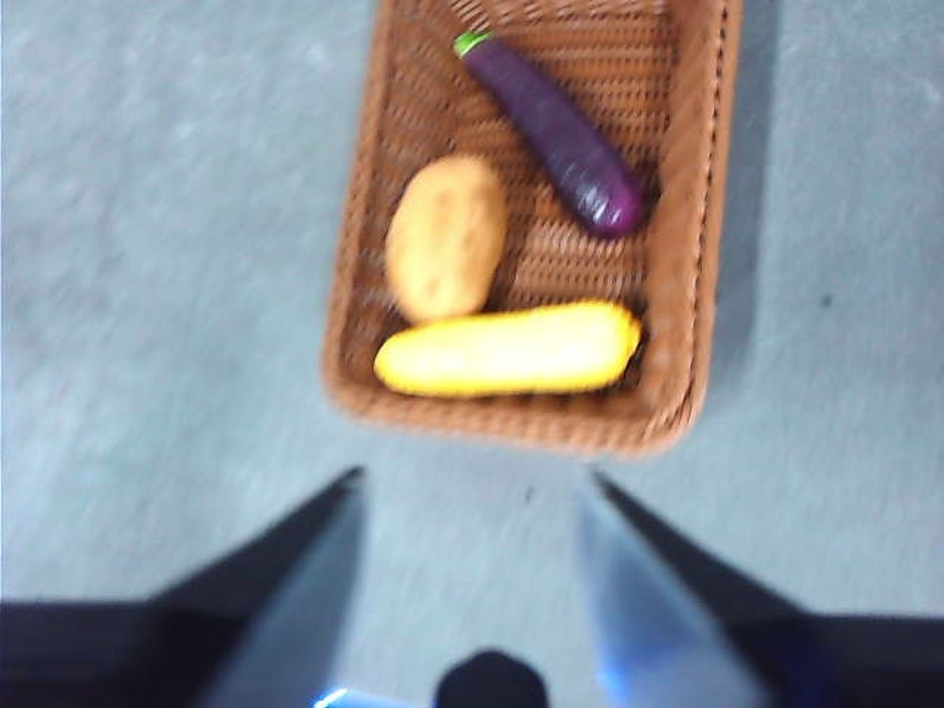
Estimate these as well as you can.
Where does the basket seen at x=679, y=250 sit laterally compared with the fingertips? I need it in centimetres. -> 9.4 centimetres right
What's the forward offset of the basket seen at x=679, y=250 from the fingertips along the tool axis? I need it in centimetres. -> Approximately 19.8 centimetres
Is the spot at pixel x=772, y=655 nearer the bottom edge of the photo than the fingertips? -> Yes
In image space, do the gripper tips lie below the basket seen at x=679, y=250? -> Yes
